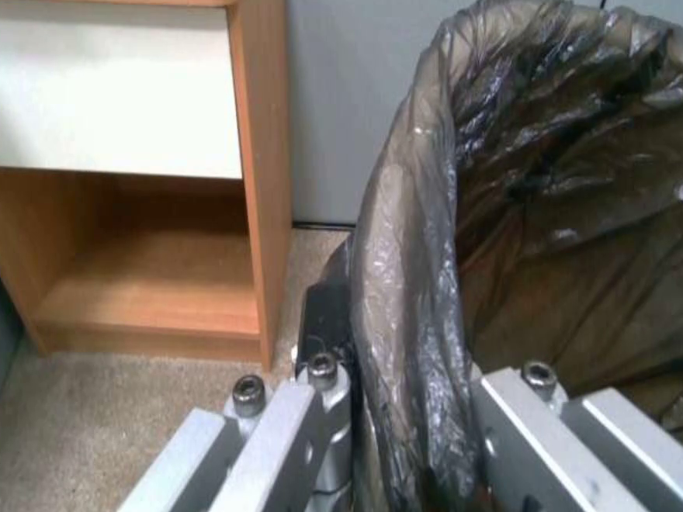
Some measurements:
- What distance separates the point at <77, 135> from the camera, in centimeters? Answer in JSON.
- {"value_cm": 42.7}
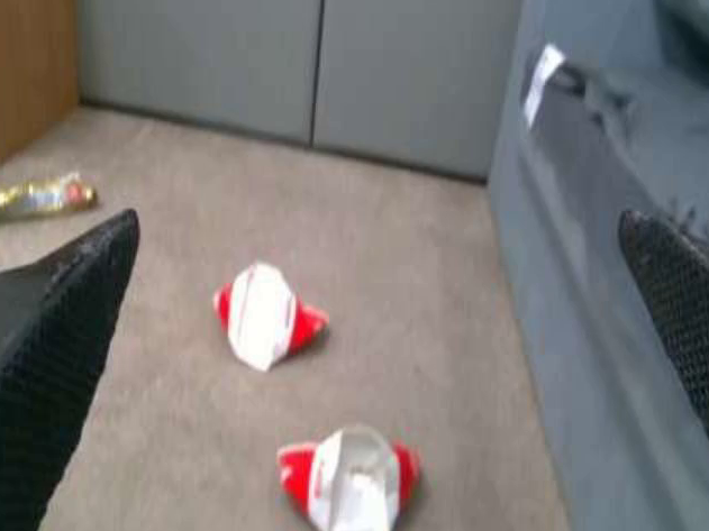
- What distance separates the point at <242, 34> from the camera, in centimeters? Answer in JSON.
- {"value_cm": 112.8}
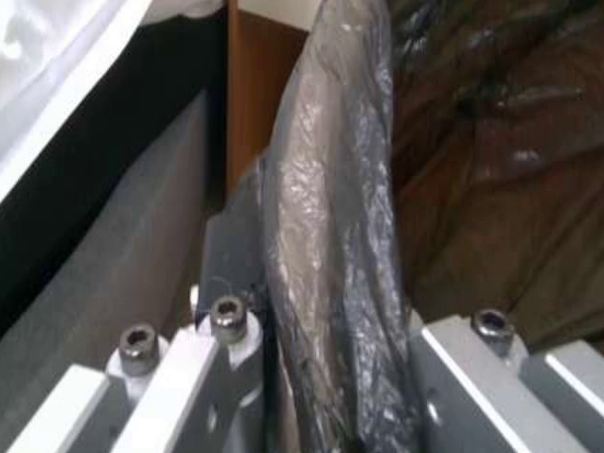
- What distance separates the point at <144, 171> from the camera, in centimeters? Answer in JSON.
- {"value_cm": 51.9}
